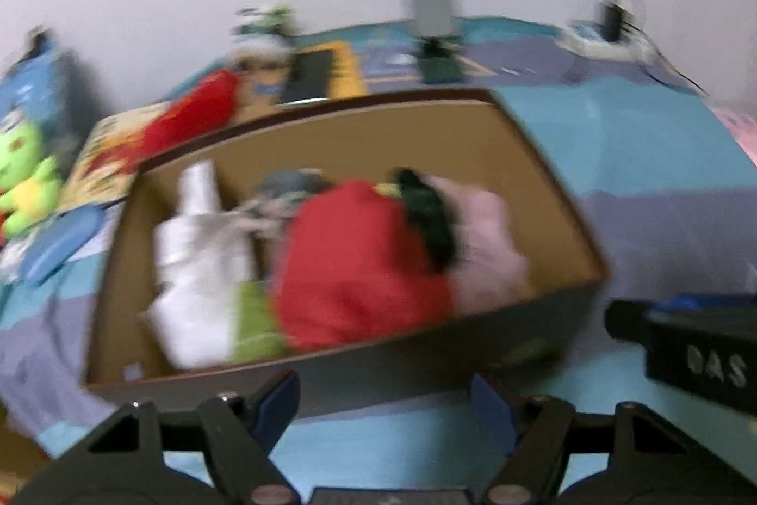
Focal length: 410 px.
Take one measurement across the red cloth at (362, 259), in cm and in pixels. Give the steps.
Physical span ≈ 9.0 cm
Opposite edges: (281, 280), (423, 244)
Apparent span = √((423 - 281)² + (280 - 244)²) = 146 px
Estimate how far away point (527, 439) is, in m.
0.078
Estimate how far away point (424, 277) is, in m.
0.236
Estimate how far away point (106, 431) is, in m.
0.070
